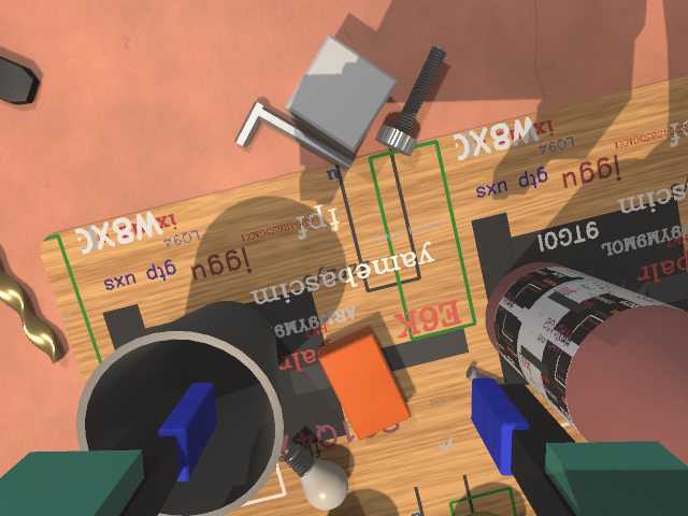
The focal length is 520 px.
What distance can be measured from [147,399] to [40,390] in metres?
0.09

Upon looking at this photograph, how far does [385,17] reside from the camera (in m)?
0.25

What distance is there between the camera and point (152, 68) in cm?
25.2

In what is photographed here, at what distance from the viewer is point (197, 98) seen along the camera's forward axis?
0.26 meters

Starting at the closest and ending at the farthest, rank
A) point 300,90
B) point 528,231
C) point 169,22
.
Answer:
point 300,90, point 169,22, point 528,231

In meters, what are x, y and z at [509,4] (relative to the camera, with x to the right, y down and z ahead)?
(0.081, -0.124, 0.254)

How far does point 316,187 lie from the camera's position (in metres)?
0.26

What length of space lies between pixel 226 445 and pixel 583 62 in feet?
0.82

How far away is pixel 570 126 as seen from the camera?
0.862 ft

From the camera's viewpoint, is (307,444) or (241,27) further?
(307,444)

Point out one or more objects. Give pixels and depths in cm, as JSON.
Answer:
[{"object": "hex key", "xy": [290, 131], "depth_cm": 25.2}, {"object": "bottle", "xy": [596, 354], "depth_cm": 17.1}, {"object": "bulb", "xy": [318, 478], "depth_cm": 26.6}, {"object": "block", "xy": [363, 383], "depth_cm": 26.1}, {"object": "bolt", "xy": [475, 374], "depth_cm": 27.4}, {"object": "cup", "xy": [184, 363], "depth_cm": 26.9}]

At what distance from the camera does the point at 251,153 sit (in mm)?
260

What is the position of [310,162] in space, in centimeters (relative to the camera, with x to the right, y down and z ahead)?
(-1.7, -4.8, 26.2)

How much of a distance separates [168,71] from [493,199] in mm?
175

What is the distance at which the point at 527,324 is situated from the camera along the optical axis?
8.80 inches

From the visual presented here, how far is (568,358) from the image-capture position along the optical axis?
185 mm

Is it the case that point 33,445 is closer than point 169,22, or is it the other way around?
point 169,22

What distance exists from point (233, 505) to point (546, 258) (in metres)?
0.19
